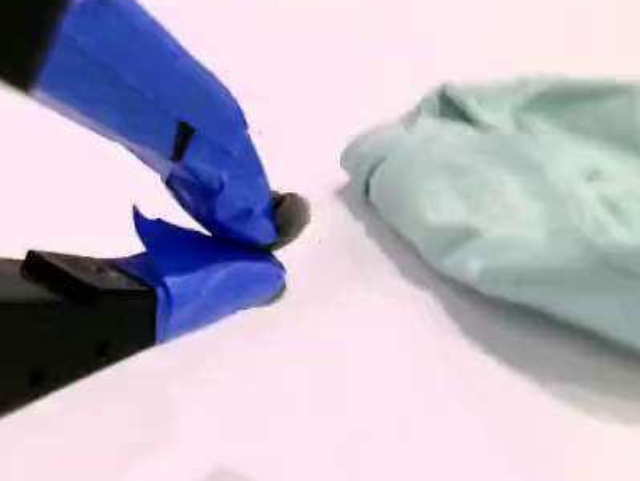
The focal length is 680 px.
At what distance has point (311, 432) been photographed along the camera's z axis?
0.162 metres

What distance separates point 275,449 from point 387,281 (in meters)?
0.075

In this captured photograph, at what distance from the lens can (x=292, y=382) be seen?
7.05 inches

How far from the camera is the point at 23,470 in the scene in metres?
0.166

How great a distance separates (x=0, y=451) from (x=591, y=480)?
0.138 meters

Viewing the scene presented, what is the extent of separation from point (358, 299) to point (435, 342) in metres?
0.032

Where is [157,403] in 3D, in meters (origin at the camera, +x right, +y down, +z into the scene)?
(-0.042, 0.047, 0.179)

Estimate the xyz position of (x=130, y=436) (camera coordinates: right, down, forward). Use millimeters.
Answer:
(-46, 54, 170)

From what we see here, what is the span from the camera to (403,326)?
0.633 feet

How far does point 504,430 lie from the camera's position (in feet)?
0.506

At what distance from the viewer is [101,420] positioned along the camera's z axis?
177mm

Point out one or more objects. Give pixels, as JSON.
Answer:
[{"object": "shirt", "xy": [599, 225]}]

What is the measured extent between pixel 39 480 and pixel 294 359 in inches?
2.68

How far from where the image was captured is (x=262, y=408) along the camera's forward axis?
17.2cm

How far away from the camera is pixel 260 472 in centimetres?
15.4
